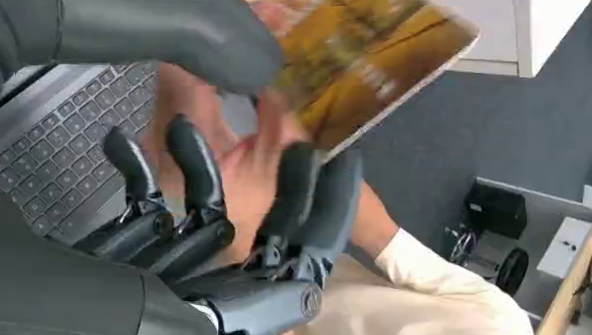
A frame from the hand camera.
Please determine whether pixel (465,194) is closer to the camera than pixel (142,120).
No.

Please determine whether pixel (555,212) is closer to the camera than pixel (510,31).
No.

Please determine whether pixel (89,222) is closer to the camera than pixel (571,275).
Yes.

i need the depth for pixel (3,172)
Approximately 383 mm.

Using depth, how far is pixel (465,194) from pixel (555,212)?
Approximately 621 mm.

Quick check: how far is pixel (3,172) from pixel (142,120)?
Approximately 142 mm.

